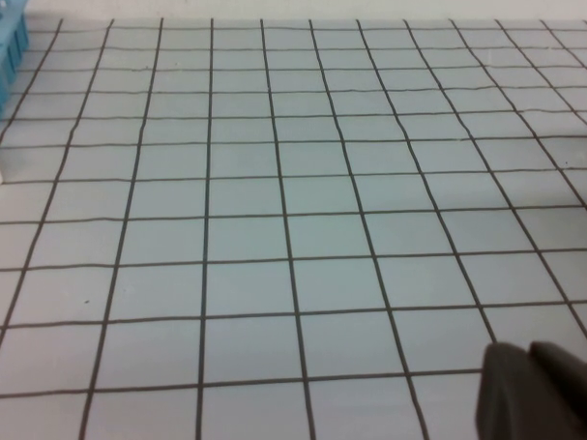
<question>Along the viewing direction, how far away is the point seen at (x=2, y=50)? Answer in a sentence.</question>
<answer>It's about 16.1 inches away.</answer>
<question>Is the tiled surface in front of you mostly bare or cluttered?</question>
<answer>The tiled surface is mostly bare.</answer>
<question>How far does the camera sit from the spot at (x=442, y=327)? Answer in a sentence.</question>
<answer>It's 12.3 inches away.</answer>
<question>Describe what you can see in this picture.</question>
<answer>A mostly empty surface of pale square tiles with dark grid lines, with part of a light blue and white object at the upper left edge and a dark, blurry shape in the lower right corner.</answer>
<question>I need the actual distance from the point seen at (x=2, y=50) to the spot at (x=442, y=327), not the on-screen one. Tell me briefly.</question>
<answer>roughly 13.6 inches</answer>
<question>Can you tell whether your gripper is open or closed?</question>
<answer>No, only a dark, blurry shape shows in the lower right corner, so I can't tell whether my gripper is open or closed.</answer>
